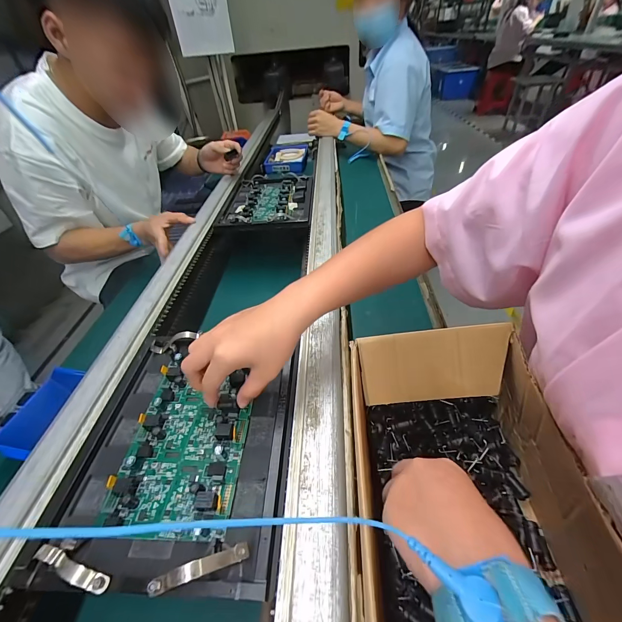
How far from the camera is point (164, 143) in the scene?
846 millimetres

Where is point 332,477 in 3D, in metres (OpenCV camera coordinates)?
(0.019, 0.146, 0.265)

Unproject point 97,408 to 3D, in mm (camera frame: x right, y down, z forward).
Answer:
(-237, 109, 337)

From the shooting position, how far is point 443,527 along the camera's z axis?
0.581ft

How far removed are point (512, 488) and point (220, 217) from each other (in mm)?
641

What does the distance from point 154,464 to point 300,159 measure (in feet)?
3.50

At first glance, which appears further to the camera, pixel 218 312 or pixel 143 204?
pixel 143 204

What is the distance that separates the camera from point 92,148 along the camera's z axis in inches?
25.33

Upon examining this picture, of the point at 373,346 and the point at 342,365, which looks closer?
the point at 373,346

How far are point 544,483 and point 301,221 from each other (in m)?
0.52

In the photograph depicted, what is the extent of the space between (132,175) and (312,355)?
0.71 meters

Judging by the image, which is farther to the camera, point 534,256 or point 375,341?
point 375,341

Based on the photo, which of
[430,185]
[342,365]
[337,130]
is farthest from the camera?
[430,185]

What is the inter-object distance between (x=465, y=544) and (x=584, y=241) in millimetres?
182

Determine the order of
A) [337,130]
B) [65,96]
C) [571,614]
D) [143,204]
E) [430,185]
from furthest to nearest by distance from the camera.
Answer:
1. [430,185]
2. [337,130]
3. [143,204]
4. [65,96]
5. [571,614]

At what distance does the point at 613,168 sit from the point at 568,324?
8.8 centimetres

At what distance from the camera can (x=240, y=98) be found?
1.73 m

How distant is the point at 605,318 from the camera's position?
15.9 cm

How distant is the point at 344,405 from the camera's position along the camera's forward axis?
0.32 meters

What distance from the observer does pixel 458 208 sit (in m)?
0.28

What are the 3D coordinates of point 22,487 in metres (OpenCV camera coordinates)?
(-0.264, 0.161, 0.277)

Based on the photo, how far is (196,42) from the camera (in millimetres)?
1093

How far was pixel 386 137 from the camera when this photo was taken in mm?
914
